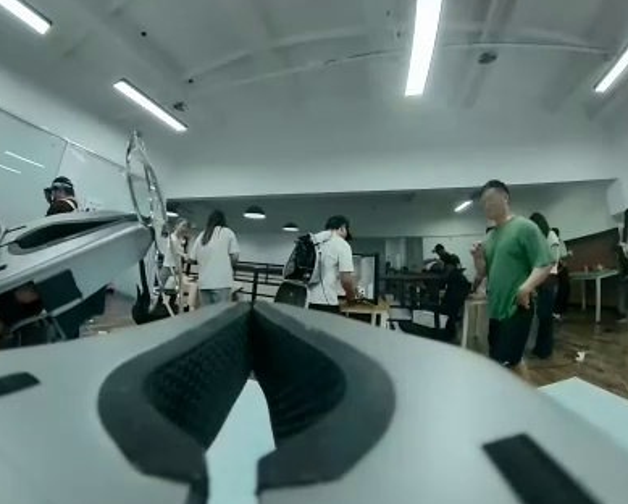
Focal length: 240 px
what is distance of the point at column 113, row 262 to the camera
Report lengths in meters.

Approx. 0.115 m

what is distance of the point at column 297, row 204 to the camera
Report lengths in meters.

Approx. 5.124 m

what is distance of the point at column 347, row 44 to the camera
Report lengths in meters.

Approx. 2.401 m

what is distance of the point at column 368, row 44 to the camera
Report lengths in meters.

Approx. 2.394 m

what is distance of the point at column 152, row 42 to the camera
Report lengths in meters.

Approx. 1.932 m

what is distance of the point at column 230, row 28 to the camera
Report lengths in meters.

Approx. 1.986 m

